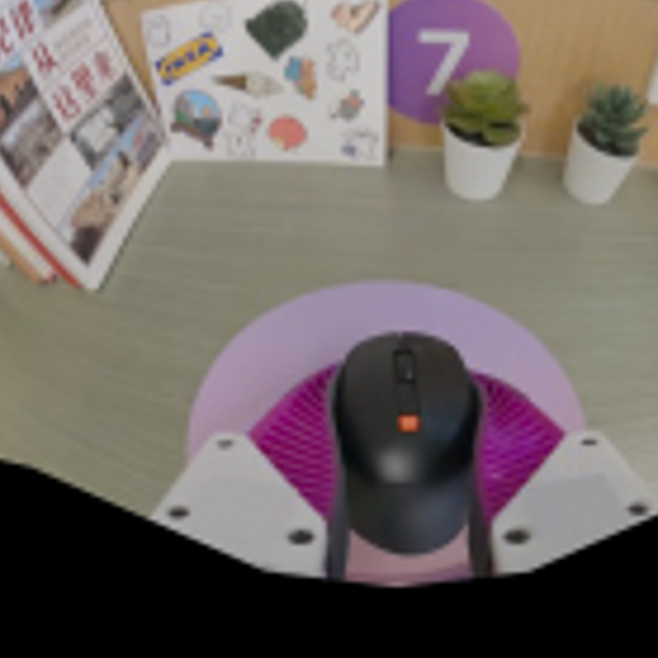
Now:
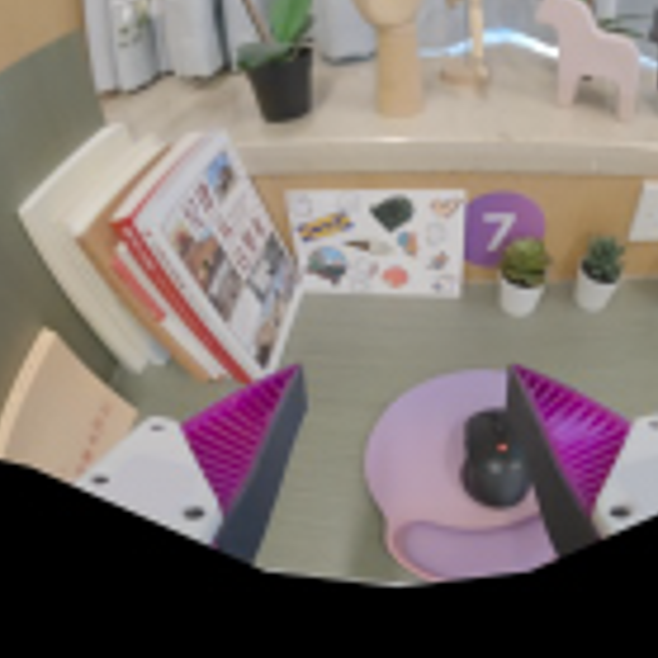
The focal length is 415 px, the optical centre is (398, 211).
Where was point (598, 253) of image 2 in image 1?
[605, 107]
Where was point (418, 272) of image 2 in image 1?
[320, 124]
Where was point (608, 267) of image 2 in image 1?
[620, 131]
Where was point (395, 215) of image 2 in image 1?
[280, 31]
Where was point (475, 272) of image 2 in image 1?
[409, 130]
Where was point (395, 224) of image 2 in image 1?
[281, 47]
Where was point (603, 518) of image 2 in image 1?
on the gripper
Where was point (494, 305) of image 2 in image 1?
[438, 183]
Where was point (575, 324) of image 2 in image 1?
[564, 222]
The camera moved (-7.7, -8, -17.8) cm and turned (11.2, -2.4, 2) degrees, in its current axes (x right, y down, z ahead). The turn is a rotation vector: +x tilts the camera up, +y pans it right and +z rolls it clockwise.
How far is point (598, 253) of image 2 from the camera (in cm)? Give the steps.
Match in image 1: (605, 107)
Lens distortion: too large to triangulate
Estimated depth ≈ 46.1 cm
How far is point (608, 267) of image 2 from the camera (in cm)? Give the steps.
Match in image 1: (620, 131)
Lens distortion: too large to triangulate
Estimated depth ≈ 46.1 cm
